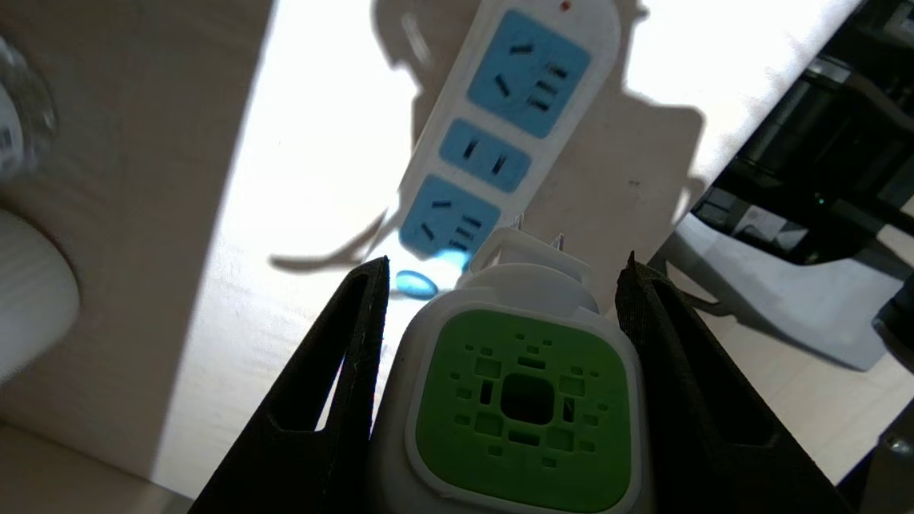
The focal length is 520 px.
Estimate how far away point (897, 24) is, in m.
0.657
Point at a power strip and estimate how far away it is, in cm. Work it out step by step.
Location: (496, 135)
Opposite edges: (439, 94), (561, 150)
Size in the image = √((561 - 439)² + (150 - 94)²) = 134 px
Physical size ≈ 5.2 cm
Distance = focal length × physical size / size in the image = 520 × 5.2 / 134 = 20.2 cm
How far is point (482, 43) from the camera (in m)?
0.187
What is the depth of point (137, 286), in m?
0.296
